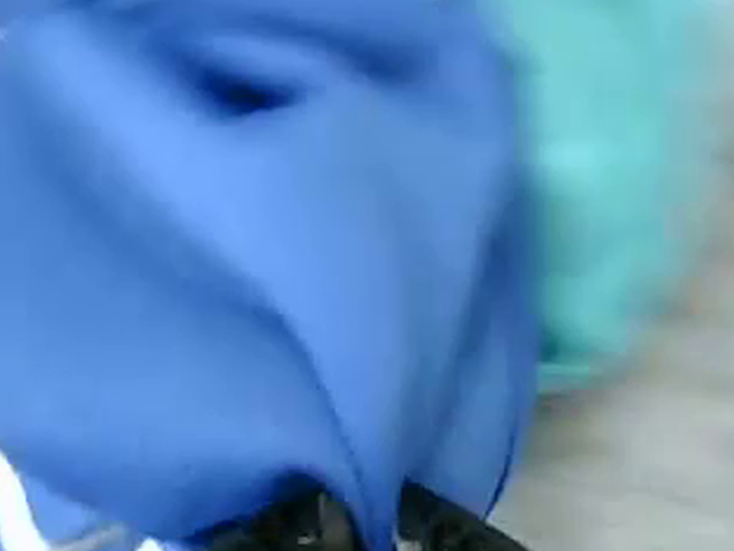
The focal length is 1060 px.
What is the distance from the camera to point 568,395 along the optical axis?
0.749ft

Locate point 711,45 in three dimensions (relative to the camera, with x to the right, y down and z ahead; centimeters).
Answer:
(7.0, -4.7, 21.8)

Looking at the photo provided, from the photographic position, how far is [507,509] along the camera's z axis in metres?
0.233

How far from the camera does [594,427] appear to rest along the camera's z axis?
22.9 centimetres

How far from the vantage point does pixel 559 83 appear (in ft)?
0.656

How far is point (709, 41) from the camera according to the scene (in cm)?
21.8

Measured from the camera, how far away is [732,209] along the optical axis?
8.73 inches

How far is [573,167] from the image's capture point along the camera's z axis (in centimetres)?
19.8

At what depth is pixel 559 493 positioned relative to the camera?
0.231 m

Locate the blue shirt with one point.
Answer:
[160,212]

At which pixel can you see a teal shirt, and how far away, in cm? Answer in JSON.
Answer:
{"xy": [624, 92], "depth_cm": 20.2}
